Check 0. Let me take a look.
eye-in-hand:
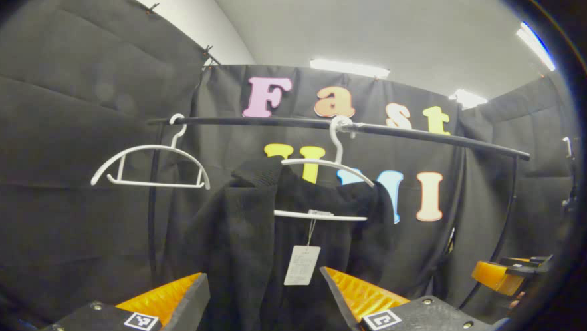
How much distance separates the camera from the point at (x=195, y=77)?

Approx. 1313 mm

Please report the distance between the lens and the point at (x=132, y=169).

Approx. 838 mm

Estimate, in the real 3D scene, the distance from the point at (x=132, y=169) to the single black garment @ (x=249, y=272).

Approx. 983 mm

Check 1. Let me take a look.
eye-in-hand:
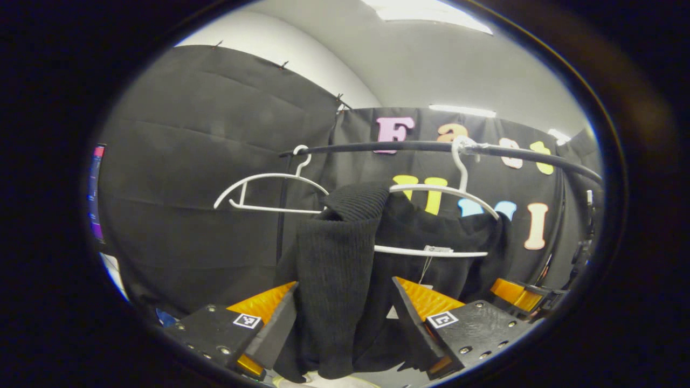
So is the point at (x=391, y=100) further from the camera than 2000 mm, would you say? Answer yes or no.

Yes

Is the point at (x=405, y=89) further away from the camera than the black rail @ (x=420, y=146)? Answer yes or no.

Yes

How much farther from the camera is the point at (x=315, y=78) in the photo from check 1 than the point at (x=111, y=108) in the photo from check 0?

854 mm

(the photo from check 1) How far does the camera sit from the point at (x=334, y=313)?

Approx. 117 mm

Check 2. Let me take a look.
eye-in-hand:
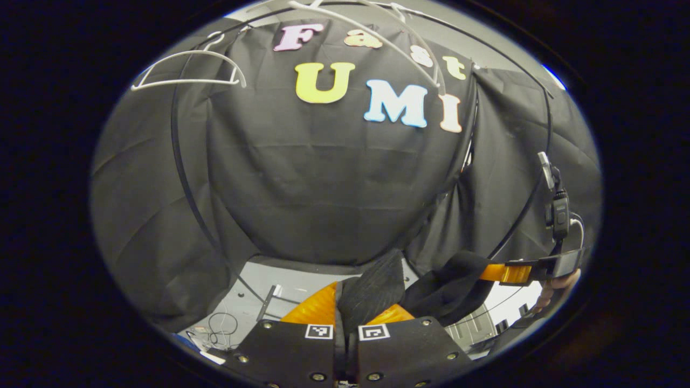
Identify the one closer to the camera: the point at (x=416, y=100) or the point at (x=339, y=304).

The point at (x=339, y=304)

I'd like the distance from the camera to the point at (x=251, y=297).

Approx. 844 mm

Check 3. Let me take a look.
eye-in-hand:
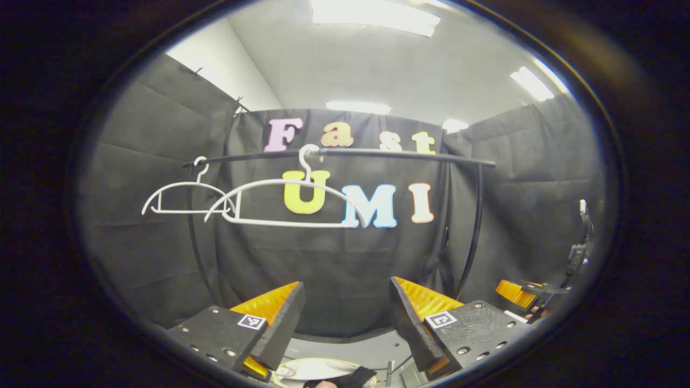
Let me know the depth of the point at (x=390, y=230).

Approx. 1076 mm

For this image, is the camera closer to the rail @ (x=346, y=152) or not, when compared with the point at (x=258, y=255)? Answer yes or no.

Yes

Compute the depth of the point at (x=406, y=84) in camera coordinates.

Approx. 2250 mm

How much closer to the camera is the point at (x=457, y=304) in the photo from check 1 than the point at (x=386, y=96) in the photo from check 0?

1119 mm

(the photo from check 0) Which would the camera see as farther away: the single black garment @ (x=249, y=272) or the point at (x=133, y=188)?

The point at (x=133, y=188)

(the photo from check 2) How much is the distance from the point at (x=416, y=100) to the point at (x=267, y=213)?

Approx. 1200 mm

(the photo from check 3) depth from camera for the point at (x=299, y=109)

Approx. 1321 mm

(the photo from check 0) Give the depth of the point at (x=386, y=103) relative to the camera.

Approx. 1171 mm

